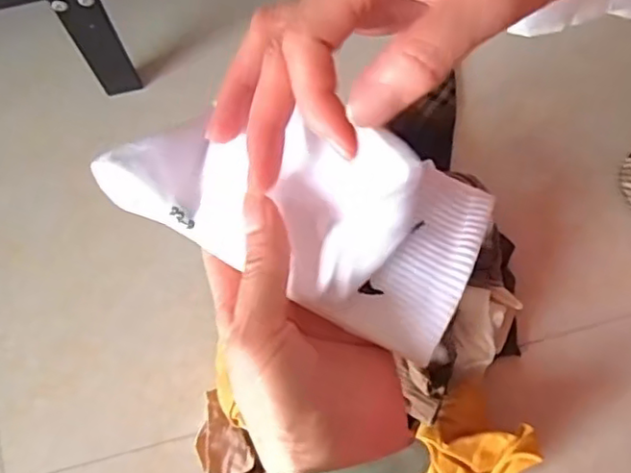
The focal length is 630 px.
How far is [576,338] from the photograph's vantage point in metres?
0.492

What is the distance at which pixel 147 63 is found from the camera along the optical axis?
538 millimetres

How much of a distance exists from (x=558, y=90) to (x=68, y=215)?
424 mm

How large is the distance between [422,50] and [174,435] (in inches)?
14.34

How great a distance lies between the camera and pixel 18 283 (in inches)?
19.41

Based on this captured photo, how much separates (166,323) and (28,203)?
0.492ft

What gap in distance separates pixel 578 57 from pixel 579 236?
15.4 cm

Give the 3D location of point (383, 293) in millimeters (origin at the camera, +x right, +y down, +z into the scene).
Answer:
(29, 25, 274)

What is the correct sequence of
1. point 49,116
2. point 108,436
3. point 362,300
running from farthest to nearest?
1. point 49,116
2. point 108,436
3. point 362,300

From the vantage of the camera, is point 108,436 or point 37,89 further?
point 37,89

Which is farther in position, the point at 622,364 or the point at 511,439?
the point at 622,364

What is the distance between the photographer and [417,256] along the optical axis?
0.887 feet

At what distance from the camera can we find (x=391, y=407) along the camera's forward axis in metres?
0.252

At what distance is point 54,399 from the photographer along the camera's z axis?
0.477 metres

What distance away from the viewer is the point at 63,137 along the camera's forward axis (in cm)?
53.1

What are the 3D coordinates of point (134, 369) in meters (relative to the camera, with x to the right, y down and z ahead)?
(-0.140, 0.103, 0.488)

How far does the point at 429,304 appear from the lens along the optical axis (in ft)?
0.867

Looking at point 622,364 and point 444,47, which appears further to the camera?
point 622,364

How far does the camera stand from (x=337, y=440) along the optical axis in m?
0.232

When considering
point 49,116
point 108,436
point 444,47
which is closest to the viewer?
point 444,47

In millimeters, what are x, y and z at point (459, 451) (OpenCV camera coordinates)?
(96, 143, 421)

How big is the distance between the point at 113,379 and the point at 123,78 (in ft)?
0.804

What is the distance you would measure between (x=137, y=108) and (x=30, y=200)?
0.116 metres
